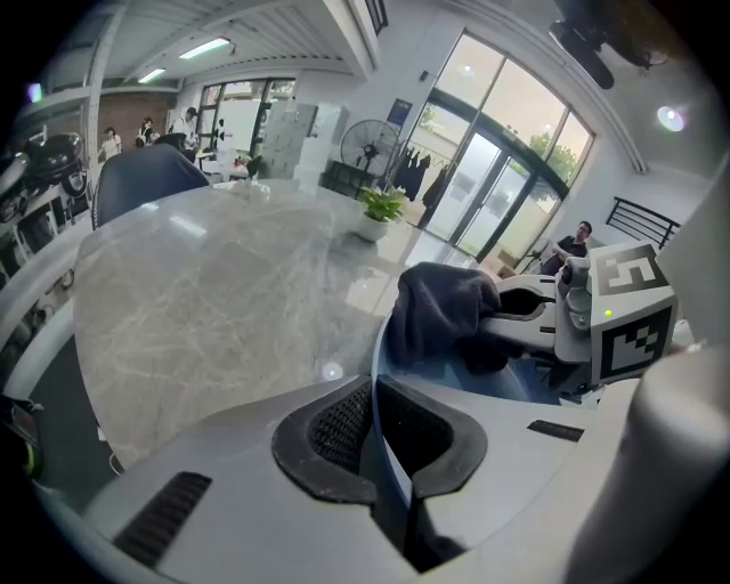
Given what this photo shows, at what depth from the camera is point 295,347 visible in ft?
0.400

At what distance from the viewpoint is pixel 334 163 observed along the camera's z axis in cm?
258.6

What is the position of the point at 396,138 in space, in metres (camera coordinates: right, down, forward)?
(0.410, -2.510, 2.297)

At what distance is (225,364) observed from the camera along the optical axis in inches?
3.54

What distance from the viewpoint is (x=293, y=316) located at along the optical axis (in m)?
0.141

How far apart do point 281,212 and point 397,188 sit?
3.021 metres

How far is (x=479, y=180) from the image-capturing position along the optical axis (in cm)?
276.3

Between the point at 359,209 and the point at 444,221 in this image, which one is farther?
the point at 444,221

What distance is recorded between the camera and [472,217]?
3.190 meters

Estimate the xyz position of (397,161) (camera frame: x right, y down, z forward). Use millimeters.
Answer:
(442, -2192, 2526)

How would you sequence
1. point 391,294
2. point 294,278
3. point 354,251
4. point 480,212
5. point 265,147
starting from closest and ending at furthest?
point 294,278, point 391,294, point 354,251, point 265,147, point 480,212

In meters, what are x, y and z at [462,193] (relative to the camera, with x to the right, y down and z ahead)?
(1.842, -1.942, 2.976)

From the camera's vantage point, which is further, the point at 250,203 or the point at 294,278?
the point at 250,203

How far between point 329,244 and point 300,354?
0.584 ft

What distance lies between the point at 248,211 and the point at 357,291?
0.800 ft

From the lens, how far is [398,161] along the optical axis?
99.49 inches

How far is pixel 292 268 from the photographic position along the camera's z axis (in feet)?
0.606

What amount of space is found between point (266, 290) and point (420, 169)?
3.283 metres

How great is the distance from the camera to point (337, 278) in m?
0.201

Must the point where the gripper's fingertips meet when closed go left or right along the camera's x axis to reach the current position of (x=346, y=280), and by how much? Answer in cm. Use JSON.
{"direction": "left", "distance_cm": 3.9}

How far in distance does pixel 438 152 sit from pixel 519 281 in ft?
12.257

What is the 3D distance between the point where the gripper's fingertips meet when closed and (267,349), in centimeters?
8.5

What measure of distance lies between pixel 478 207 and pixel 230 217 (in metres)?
4.077

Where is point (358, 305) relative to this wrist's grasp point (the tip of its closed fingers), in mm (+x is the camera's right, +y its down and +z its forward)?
(-22, -36, 73)

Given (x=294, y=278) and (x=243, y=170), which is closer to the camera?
(x=294, y=278)

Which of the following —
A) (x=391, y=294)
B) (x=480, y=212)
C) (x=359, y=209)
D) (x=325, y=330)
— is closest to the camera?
(x=325, y=330)
